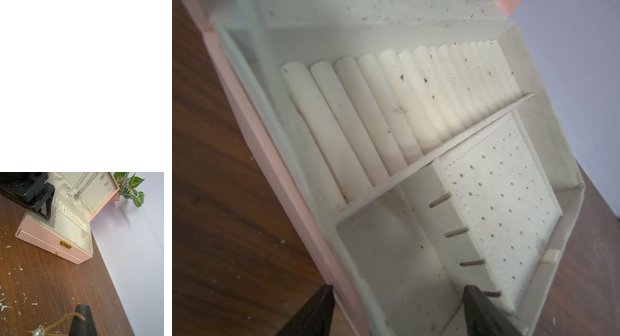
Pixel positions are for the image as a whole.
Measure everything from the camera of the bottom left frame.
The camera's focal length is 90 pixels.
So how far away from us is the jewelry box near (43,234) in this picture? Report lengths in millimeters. Approximately 257mm.
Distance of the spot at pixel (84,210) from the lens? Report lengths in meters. Depth: 0.419m.
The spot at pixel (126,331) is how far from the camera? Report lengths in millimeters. 543mm from the camera.
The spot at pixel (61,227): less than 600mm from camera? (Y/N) Y
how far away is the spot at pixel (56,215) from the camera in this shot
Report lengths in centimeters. Its depth is about 33.0cm.
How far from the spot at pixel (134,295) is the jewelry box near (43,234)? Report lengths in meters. Looks like 0.542m.
